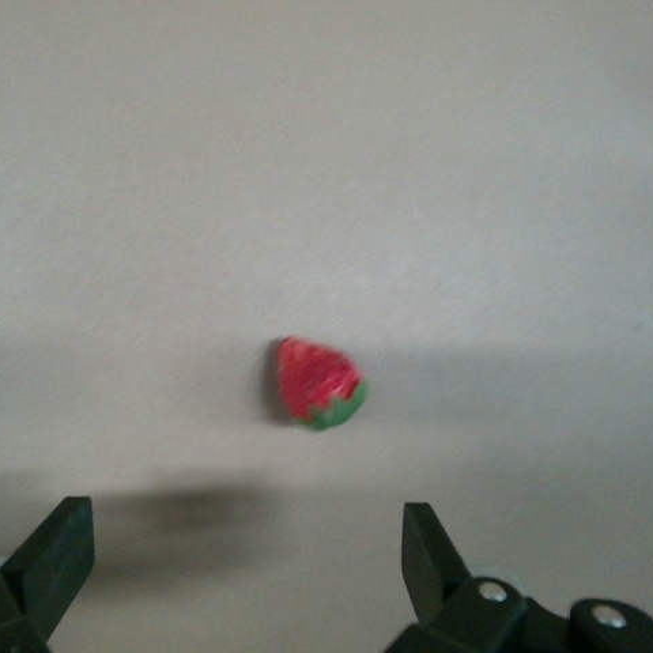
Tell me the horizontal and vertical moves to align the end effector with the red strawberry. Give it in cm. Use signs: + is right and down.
(2.4, -4.2)
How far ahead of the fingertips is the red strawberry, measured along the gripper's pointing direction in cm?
2.7
